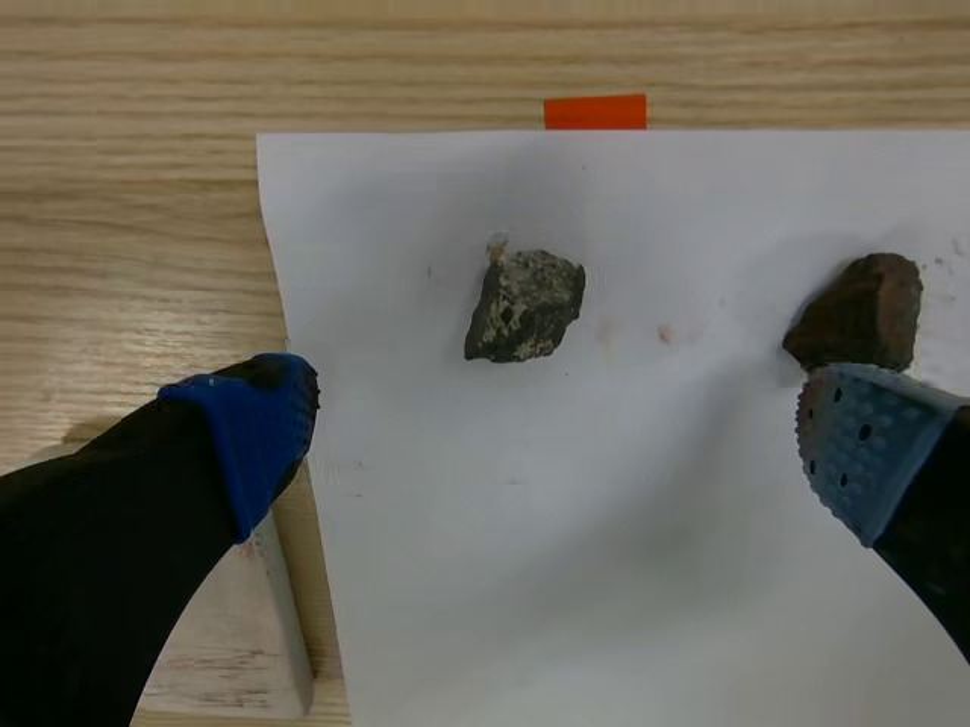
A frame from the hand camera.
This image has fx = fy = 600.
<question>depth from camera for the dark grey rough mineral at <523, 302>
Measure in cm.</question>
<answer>It's 11.6cm away.</answer>
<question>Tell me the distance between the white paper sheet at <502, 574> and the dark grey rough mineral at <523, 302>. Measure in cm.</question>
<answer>Roughly 9.5cm in a straight line.</answer>
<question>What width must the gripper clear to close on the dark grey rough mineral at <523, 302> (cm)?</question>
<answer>Somewhere near 2.1cm.</answer>
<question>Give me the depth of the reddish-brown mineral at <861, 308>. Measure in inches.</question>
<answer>The depth is 4.7in.</answer>
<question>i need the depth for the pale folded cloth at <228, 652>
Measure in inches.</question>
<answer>Somewhere near 7.1in.</answer>
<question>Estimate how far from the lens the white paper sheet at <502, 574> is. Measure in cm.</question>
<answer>The camera is 17.6cm from the white paper sheet at <502, 574>.</answer>
